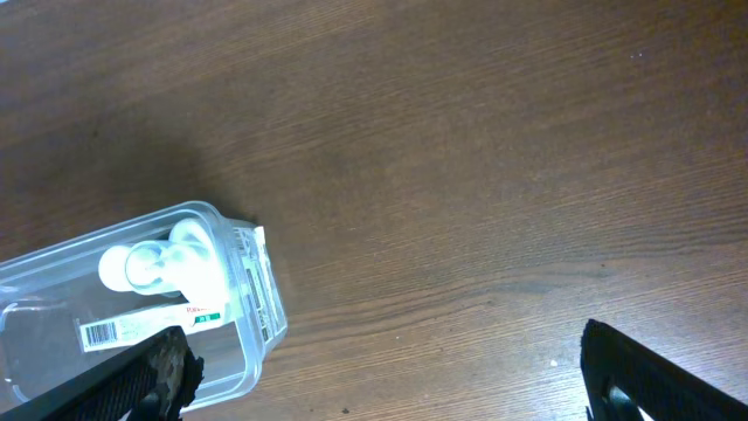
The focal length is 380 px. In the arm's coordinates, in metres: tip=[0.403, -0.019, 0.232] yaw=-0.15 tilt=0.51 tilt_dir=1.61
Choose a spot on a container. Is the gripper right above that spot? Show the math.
Container: pixel (55, 297)
Where the gripper would land: (401, 268)
Gap right in the image ≈ -0.341 m
Gap up in the image ≈ -0.033 m
Image right, in the arm's axes = (cos(yaw), sin(yaw)) = (cos(-0.15), sin(-0.15)) = (0.989, -0.149)
Image up, in the arm's axes = (-sin(yaw), cos(yaw)) = (0.149, 0.989)
Move = gap right × image right + gap up × image up = -0.341 × (0.989, -0.149) + (-0.033) × (0.149, 0.989) = (-0.342, 0.018) m
Target = tip + move = (0.403, -0.019) + (-0.342, 0.018) = (0.061, -0.001) m
Distance to move = √((-0.342)² + 0.018²) = 0.342 m
Lined up (within 0.02 m)? 0.342 ≥ 0.02, so no
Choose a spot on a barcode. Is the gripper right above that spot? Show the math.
Barcode: pixel (102, 332)
Where the gripper would land: (401, 268)
Gap right in the image ≈ -0.239 m
Gap up in the image ≈ -0.050 m
Image right, in the arm's axes = (cos(yaw), sin(yaw)) = (cos(-0.15), sin(-0.15)) = (0.989, -0.149)
Image up, in the arm's axes = (-sin(yaw), cos(yaw)) = (0.149, 0.989)
Move = gap right × image right + gap up × image up = -0.239 × (0.989, -0.149) + (-0.050) × (0.149, 0.989) = (-0.244, -0.014) m
Target = tip + move = (0.403, -0.019) + (-0.244, -0.014) = (0.159, -0.033) m
Distance to move = √((-0.244)² + (-0.014)²) = 0.244 m
Lined up (within 0.02 m)? 0.244 ≥ 0.02, so no
